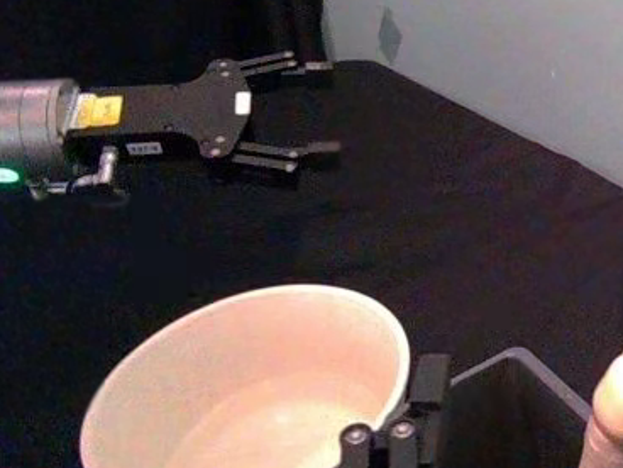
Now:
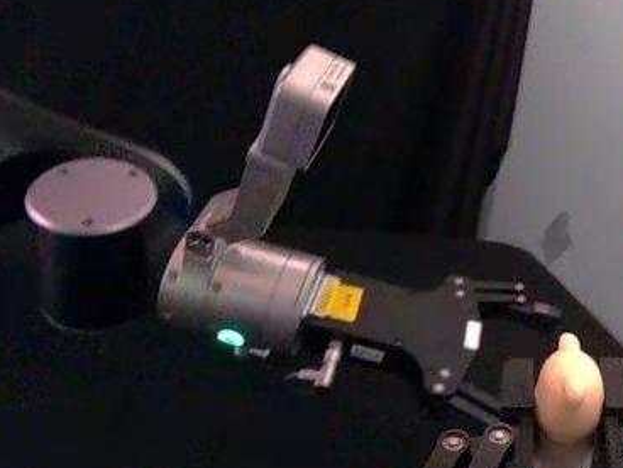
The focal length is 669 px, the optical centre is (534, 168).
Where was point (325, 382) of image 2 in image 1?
[105, 179]
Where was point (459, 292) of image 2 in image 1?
[224, 73]
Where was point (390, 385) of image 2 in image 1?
[238, 200]
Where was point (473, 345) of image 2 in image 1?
[244, 111]
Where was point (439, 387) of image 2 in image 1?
[215, 151]
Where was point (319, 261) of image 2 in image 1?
[61, 83]
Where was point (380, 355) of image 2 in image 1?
[157, 146]
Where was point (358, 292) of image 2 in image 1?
[117, 99]
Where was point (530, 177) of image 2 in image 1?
out of view
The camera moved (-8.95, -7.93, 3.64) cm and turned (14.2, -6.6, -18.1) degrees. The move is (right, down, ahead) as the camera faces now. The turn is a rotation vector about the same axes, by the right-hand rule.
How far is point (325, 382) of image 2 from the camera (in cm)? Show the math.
In image 1: (105, 179)
Lens distortion: small
With the camera's turn undone = (105, 179) rotated by (-14.2, 6.6, 18.1) degrees = (193, 223)
Disparity in y = 223 - 382 = -159 px
Pixels from centre = 223 - 168 = 55 px
Depth = (focal length × move down - pixels from centre × move ahead) / disparity = (669 × (-7.93) - 55 × 3.64) / (-159) = (-5305.17 - 200.2) / (-159) = -5505.37 / (-159) = 34.6 cm
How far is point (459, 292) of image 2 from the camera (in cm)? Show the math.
In image 1: (224, 73)
Lens distortion: small
With the camera's turn undone = (224, 73) rotated by (-14.2, 6.6, 18.1) degrees = (334, 163)
Disparity in y = 163 - 292 = -129 px
Pixels from centre = 163 - 168 = -5 px
Depth = (focal length × move down - pixels from centre × move ahead) / disparity = (669 × (-7.93) - (-5) × 3.64) / (-129) = (-5305.17 - (-18.2)) / (-129) = -5286.97 / (-129) = 41.0 cm
